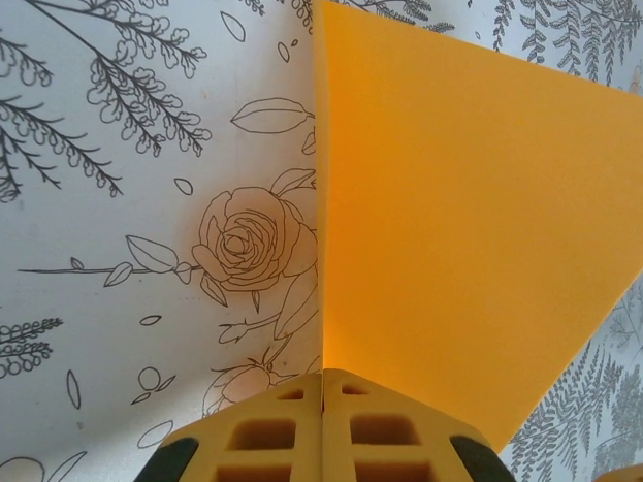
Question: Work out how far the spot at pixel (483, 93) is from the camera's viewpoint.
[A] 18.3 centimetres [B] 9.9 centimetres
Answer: B

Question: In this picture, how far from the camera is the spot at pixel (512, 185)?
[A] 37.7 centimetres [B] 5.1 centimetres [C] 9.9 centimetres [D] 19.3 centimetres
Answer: C

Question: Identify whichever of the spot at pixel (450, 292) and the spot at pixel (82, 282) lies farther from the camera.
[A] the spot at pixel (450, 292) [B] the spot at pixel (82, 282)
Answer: A

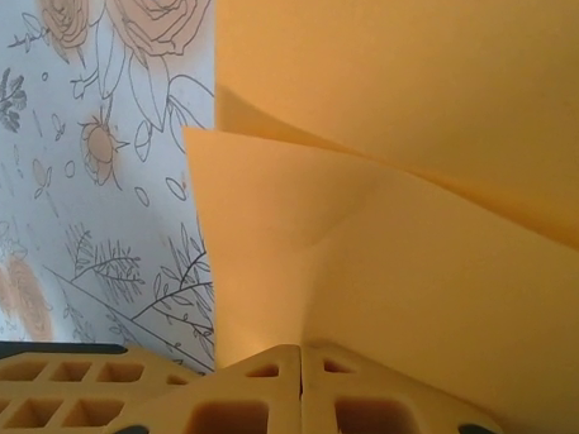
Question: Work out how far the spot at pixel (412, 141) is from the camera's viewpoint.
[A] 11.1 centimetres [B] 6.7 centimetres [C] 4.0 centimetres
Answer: B

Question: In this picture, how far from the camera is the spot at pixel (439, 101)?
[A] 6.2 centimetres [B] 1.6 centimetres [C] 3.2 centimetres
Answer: A

